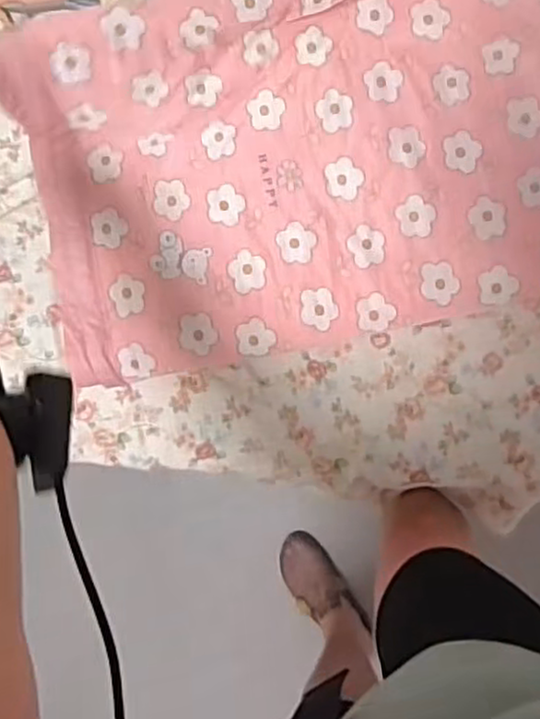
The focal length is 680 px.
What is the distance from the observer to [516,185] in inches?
29.64

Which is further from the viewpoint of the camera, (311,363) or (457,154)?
(311,363)

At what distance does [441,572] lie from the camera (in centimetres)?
78.6

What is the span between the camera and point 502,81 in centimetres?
74.2

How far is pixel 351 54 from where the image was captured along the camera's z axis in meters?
0.755

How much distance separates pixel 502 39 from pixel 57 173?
549 mm

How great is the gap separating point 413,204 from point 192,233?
0.864 feet

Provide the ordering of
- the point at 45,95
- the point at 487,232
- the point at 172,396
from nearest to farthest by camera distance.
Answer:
the point at 45,95, the point at 487,232, the point at 172,396

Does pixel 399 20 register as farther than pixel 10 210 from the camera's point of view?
No

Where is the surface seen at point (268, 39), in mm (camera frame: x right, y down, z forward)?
(-2, -375, 746)

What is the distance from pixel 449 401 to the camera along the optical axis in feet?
2.748

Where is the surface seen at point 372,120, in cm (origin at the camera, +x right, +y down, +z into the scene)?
(12.1, -28.3, 76.2)

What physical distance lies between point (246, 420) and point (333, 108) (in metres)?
0.394

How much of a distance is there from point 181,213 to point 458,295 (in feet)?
1.120

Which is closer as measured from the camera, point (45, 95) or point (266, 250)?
point (45, 95)

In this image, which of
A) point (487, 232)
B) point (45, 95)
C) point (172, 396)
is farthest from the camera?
point (172, 396)

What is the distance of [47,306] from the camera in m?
0.870

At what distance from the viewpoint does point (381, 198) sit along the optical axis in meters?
0.777

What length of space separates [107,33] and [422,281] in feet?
1.445

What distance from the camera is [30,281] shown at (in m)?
0.864

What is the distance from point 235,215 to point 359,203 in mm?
148

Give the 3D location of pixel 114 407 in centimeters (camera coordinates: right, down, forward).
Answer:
(-19.0, 5.3, 87.4)

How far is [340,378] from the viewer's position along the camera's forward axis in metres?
0.845
